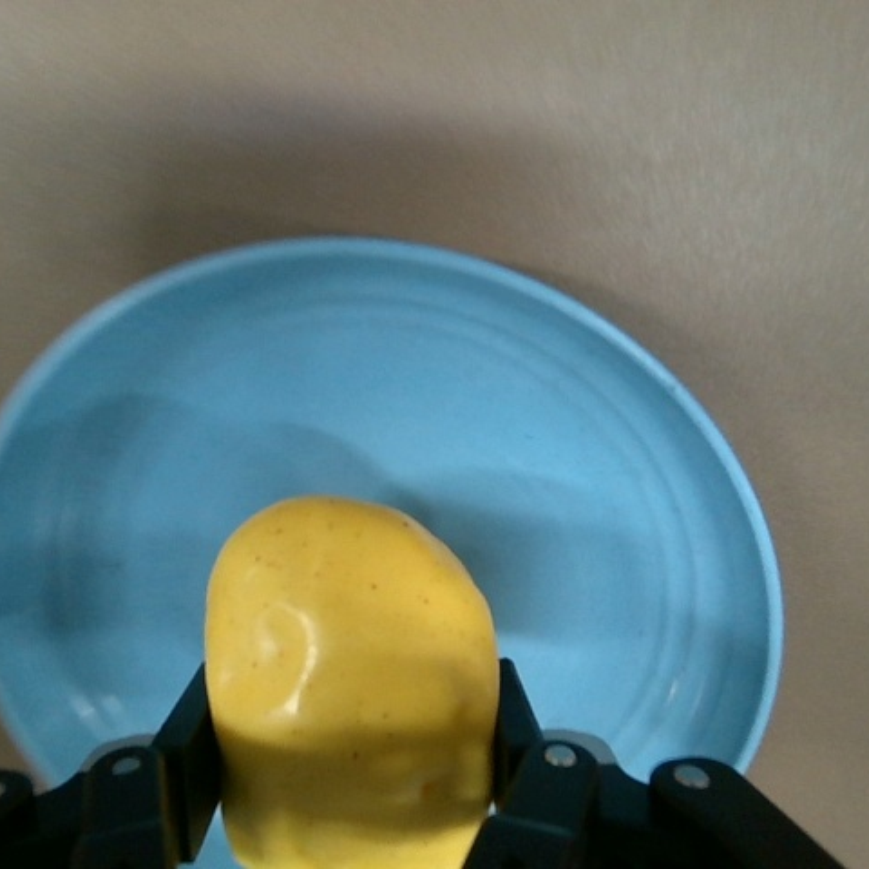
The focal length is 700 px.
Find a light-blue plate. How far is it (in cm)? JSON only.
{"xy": [413, 379], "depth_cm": 16.7}
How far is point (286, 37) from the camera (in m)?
0.149
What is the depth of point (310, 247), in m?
0.149
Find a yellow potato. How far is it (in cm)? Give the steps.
Position in the image: (353, 678)
Edges: (207, 682), (498, 682)
Span in pixels = 498 − 207 = 291 px
Physical span ≈ 5.4 cm
Depth = focal length × physical span ÷ span in pixels = 700 × 5.4 ÷ 291 = 13.0 cm
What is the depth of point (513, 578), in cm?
18.2
